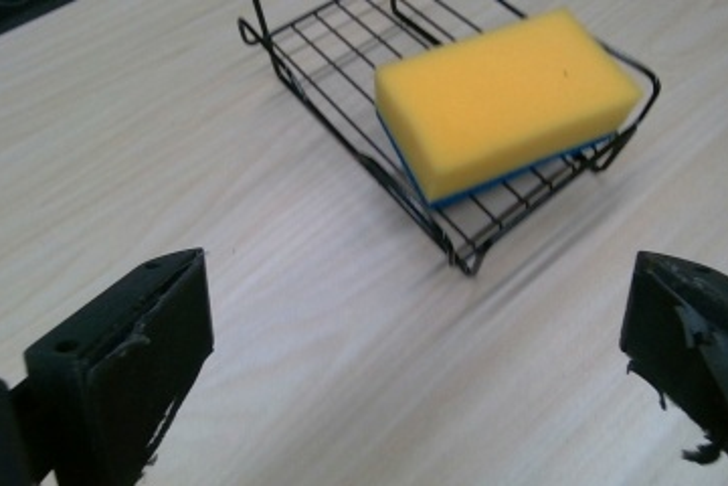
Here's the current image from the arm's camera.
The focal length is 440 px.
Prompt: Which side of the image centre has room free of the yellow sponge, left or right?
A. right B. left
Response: B

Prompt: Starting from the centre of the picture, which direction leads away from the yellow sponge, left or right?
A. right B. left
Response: B

